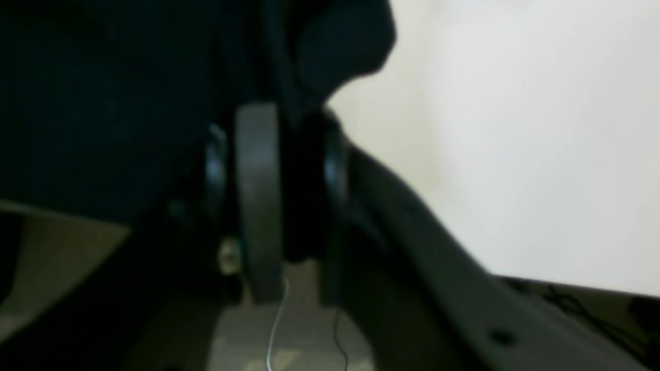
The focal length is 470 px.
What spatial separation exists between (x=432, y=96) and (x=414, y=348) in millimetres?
122

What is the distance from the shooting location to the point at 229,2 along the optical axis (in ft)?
0.448

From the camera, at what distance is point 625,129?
0.202 meters

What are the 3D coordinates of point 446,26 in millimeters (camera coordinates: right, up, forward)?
(41, 57, 171)

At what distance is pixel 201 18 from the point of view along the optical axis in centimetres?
13.8

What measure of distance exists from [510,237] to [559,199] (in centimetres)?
2.6

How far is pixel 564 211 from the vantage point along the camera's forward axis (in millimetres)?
205

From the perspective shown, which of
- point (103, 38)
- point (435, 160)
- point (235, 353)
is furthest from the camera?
point (235, 353)

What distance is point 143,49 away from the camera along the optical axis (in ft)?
0.455

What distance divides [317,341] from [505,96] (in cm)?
96.6

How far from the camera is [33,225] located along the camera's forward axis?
0.832m

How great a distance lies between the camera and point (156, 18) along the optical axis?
0.137 meters

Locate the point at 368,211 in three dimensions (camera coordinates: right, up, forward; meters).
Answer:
(0.007, -0.005, 0.085)

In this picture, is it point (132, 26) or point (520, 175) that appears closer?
point (132, 26)

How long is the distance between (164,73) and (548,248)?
16.8cm

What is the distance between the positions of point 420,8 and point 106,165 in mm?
118

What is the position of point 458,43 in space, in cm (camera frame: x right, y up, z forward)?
(4.6, 5.2, 17.4)

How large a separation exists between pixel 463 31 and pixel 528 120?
0.148 feet

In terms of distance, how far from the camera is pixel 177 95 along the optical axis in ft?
0.465

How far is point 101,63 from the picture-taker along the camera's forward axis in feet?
0.452

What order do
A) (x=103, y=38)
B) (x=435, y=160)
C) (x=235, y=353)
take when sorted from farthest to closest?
(x=235, y=353) → (x=435, y=160) → (x=103, y=38)

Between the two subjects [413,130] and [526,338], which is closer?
[526,338]

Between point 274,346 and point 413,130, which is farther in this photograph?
point 274,346
